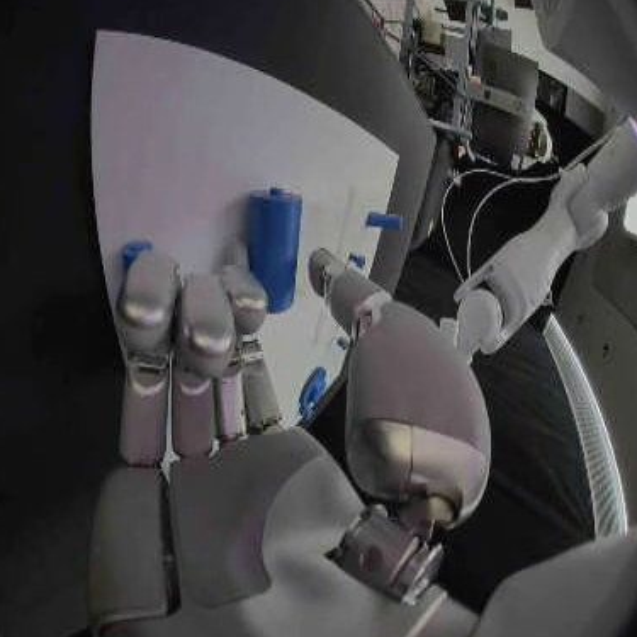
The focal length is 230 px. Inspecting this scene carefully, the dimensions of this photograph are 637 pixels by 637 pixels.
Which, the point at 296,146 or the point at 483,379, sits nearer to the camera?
the point at 296,146

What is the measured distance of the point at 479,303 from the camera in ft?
1.058

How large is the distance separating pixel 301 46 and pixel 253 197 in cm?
9.8

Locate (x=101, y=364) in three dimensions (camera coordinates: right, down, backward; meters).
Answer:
(-0.117, 0.023, -0.088)

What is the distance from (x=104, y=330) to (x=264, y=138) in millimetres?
129

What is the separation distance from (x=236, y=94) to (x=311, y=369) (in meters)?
0.307

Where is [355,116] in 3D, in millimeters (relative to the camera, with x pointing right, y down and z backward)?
(43, -163, -196)

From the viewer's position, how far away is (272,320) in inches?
8.09

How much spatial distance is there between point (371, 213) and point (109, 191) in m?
0.277

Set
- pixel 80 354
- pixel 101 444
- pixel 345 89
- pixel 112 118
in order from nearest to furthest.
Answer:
pixel 112 118 < pixel 80 354 < pixel 101 444 < pixel 345 89

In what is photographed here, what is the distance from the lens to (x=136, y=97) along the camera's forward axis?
0.180 feet

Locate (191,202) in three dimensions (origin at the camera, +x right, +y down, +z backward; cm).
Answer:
(-6.5, -4.8, -9.9)

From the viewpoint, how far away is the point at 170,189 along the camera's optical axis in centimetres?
8.7

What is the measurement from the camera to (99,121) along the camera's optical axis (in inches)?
1.83

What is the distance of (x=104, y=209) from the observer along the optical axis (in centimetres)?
6.3

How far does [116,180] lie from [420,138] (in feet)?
1.761

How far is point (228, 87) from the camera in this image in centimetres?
8.7

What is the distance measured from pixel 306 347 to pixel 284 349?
0.182 feet

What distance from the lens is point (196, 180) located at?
0.096 meters

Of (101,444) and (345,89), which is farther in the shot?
(345,89)

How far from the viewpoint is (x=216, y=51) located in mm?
74

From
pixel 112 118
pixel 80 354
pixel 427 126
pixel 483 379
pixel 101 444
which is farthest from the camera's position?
pixel 483 379

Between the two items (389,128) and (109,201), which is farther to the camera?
(389,128)
